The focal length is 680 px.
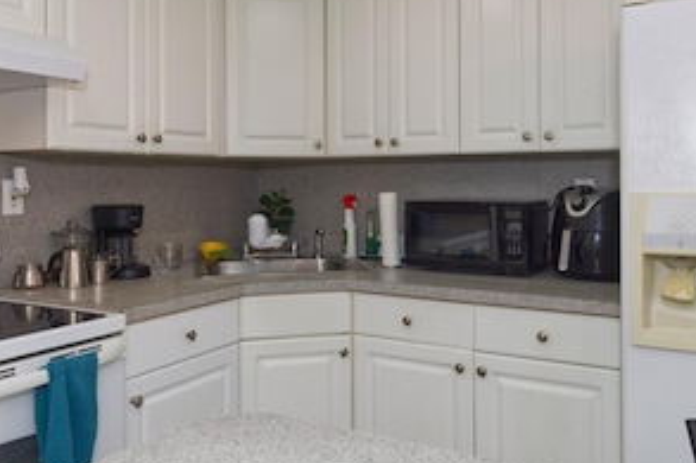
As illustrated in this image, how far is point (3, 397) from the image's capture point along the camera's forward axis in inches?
62.0

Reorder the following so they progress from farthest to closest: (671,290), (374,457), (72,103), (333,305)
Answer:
(333,305)
(72,103)
(671,290)
(374,457)

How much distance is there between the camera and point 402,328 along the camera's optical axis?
2.36 metres

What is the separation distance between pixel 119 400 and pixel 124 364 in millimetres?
95

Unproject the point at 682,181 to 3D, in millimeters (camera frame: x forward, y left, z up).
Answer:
(1668, -814, 127)

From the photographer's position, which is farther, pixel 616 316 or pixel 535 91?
pixel 535 91

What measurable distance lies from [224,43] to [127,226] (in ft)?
2.70

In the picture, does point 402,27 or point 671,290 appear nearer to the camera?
point 671,290

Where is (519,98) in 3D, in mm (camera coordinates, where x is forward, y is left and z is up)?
(2403, -606, 479)

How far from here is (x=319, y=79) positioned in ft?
9.19

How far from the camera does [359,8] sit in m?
2.71

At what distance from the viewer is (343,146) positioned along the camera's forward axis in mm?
2775

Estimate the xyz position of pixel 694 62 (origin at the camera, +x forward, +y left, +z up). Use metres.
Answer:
(1.63, -0.83, 0.41)

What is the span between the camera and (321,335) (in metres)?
2.43

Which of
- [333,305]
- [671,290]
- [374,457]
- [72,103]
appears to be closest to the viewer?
[374,457]

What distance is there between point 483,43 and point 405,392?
1279mm

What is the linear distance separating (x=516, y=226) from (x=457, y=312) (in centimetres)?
42

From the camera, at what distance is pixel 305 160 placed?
3139 millimetres

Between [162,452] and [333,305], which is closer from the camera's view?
[162,452]

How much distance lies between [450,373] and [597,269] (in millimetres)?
612

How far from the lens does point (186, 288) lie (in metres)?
2.28

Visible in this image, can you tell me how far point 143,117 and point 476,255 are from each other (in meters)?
1.30

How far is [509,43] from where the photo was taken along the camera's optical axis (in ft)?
7.92
